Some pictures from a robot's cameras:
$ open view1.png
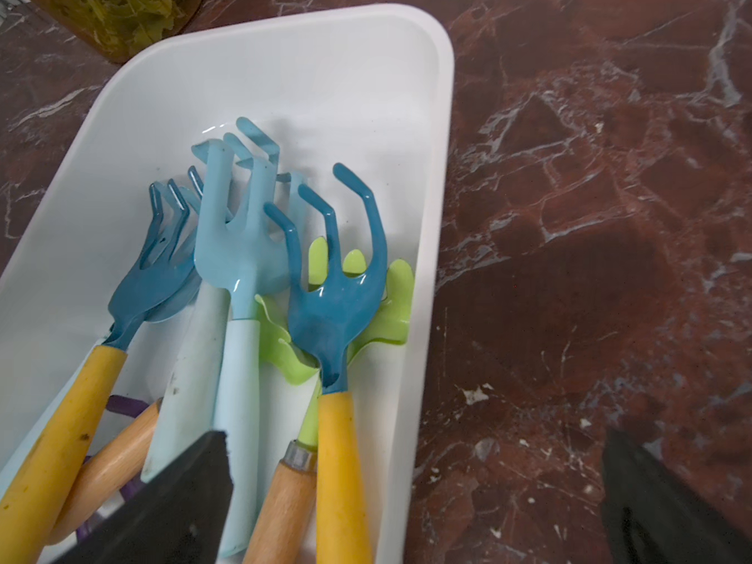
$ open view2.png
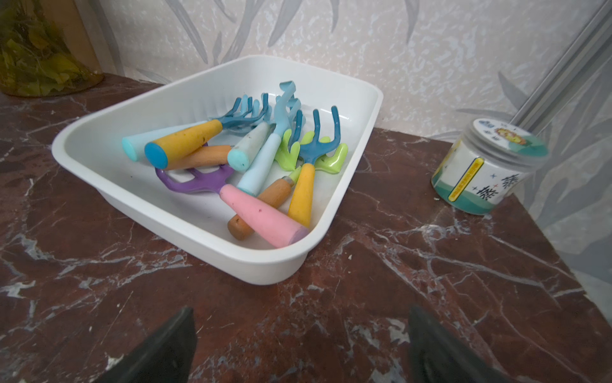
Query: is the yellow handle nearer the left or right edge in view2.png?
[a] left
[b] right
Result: a
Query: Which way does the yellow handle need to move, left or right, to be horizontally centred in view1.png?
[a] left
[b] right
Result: b
